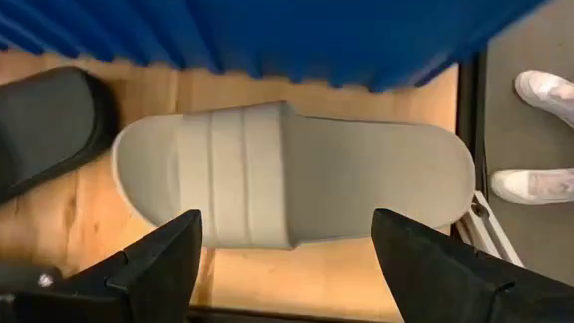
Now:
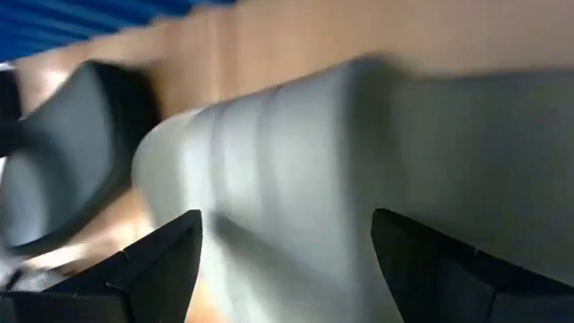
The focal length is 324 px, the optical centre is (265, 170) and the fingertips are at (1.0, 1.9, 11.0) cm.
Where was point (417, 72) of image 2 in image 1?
[296, 112]
